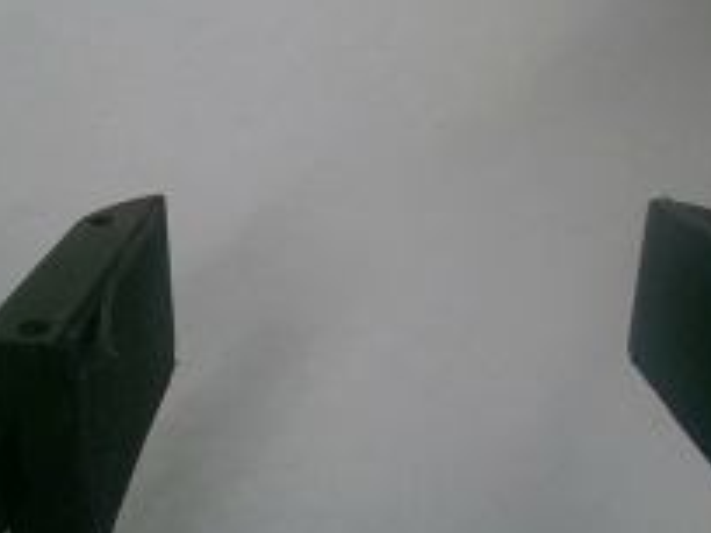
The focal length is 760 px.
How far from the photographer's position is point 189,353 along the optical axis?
0.504 feet

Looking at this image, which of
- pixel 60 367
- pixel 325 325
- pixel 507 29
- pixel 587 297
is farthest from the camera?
pixel 507 29

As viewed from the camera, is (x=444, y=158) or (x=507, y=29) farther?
(x=507, y=29)

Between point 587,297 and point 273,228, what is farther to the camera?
point 587,297

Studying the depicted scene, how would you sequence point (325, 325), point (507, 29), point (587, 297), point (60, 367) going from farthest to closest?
point (507, 29)
point (587, 297)
point (325, 325)
point (60, 367)

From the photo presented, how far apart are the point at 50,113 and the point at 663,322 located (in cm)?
13.3

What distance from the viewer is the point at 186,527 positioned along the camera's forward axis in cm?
13.9

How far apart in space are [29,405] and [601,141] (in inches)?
7.63

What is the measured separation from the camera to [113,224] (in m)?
0.093

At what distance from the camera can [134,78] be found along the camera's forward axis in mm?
177

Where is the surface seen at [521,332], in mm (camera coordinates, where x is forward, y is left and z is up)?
(185, -40, -16)

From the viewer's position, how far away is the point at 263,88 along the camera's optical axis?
0.190 meters

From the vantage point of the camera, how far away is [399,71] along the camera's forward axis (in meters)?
0.209

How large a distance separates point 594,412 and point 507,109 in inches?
3.46

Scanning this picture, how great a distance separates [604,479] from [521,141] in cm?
9.3

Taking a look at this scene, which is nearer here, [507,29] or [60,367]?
[60,367]

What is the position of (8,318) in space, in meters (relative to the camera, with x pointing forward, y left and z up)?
(0.071, 0.033, -0.005)

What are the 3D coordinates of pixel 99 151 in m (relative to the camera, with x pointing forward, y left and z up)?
(0.166, 0.057, 0.026)

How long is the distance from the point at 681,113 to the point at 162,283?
0.202 m

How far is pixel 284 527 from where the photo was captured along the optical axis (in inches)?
5.73

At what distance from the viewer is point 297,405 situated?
15.7 centimetres

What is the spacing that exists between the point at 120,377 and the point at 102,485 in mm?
12

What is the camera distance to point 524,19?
238 mm
